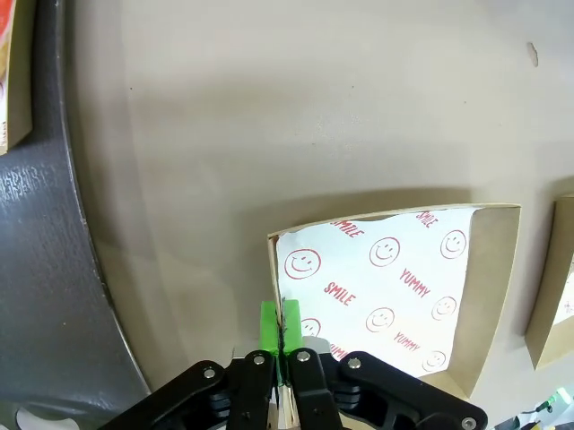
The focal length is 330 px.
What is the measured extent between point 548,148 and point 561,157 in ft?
0.060

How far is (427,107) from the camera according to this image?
14.7 cm

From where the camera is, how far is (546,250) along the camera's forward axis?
0.182m

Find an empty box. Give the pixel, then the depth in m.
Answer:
(492, 269), 0.158 m

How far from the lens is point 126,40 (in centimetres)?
12.5

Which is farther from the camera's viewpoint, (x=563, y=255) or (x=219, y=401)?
(x=563, y=255)

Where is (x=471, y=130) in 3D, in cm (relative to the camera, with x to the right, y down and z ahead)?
(10.0, -4.8, 15.2)

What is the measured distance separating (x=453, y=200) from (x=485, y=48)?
90 mm

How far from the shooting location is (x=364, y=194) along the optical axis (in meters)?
0.158

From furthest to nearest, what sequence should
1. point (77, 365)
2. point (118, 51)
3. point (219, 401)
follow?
point (77, 365), point (118, 51), point (219, 401)

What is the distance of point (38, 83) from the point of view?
4.74 inches

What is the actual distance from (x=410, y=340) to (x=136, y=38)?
228 millimetres

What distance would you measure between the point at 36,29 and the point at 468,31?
0.232 metres

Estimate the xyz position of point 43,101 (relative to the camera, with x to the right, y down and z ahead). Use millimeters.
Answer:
(-124, -60, 125)

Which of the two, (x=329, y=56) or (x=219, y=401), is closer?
(x=219, y=401)

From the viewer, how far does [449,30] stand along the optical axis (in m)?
0.135

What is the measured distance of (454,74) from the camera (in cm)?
14.3

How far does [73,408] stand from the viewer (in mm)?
184
